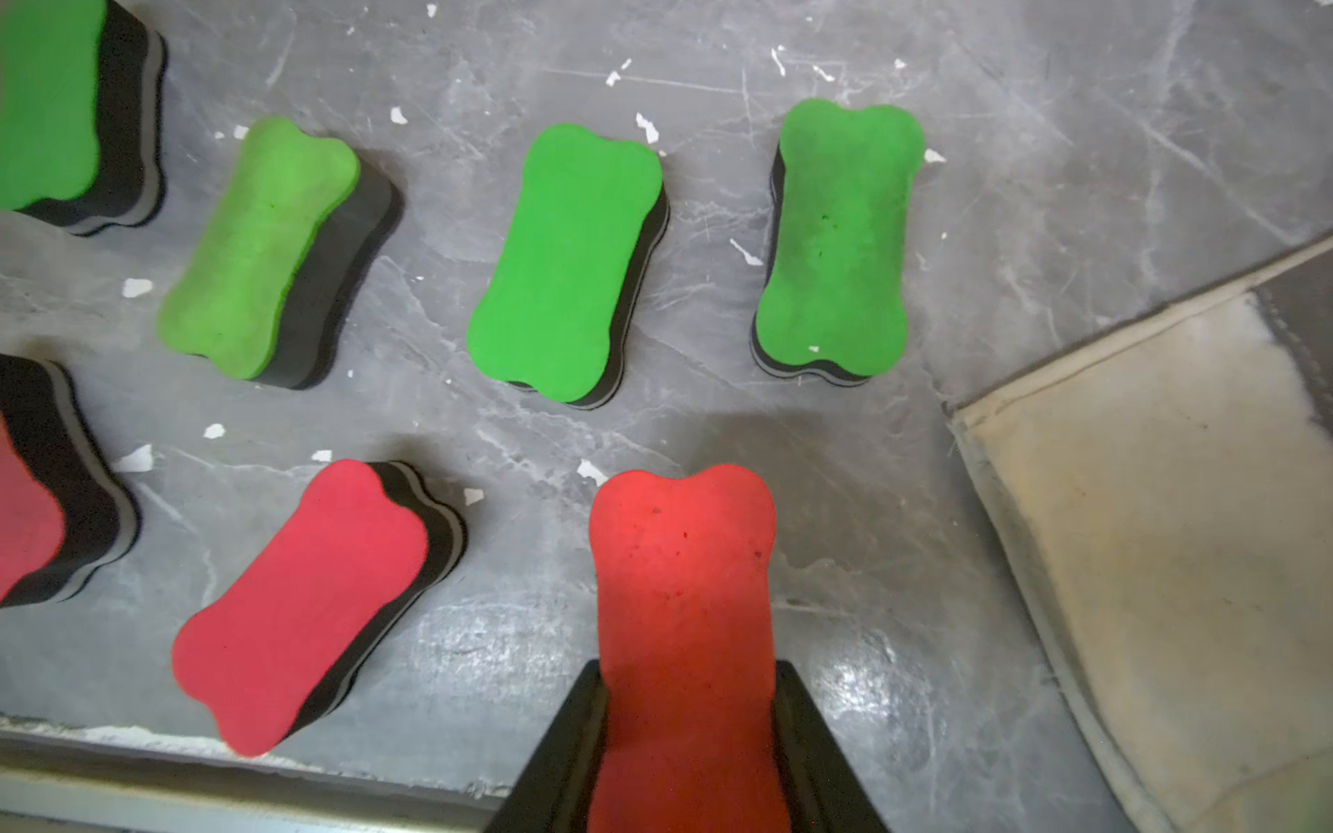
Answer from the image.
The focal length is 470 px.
The longest visible dimension of the end green eraser @ (303, 221) is seven centimetres.
